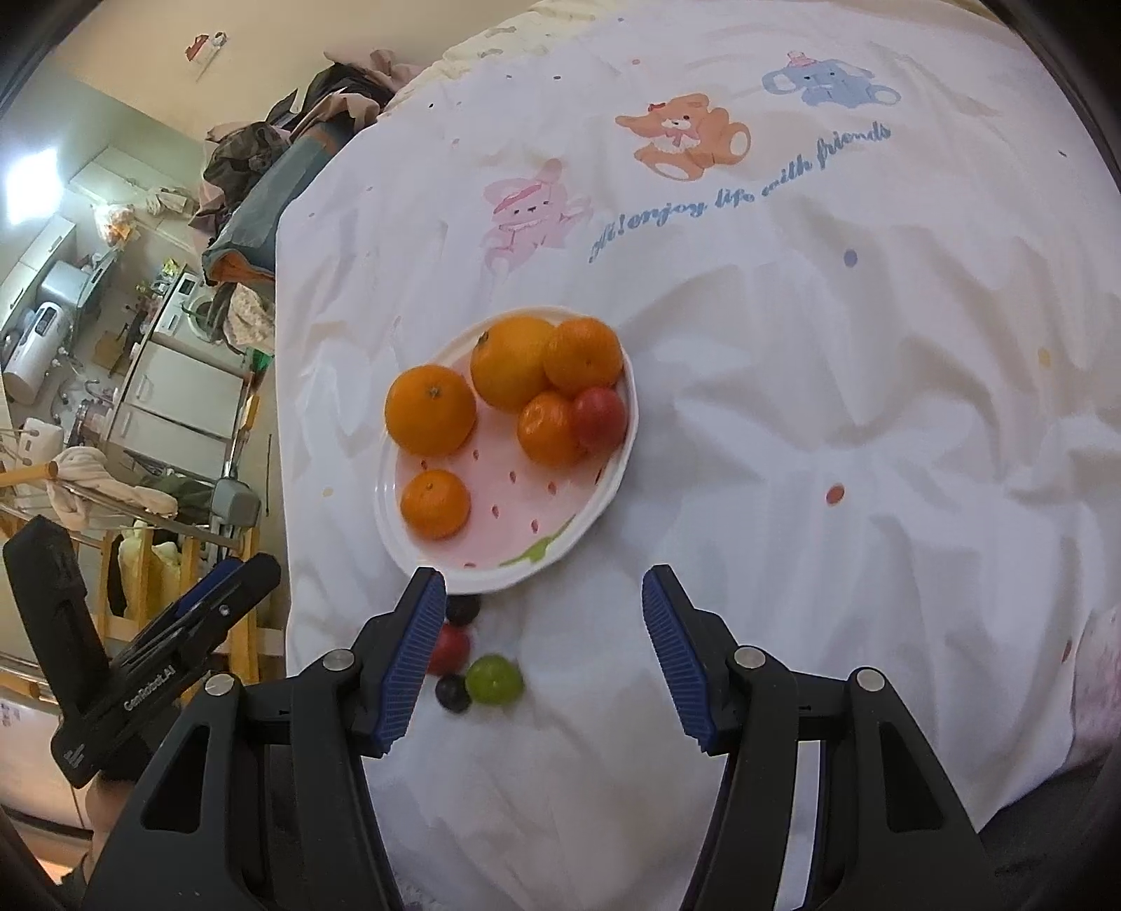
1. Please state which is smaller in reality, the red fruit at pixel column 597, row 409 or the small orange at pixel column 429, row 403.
the red fruit
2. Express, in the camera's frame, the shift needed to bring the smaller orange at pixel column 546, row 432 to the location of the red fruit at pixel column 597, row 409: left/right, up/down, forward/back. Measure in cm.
right by 2.4 cm, up by 0.9 cm, back by 2.3 cm
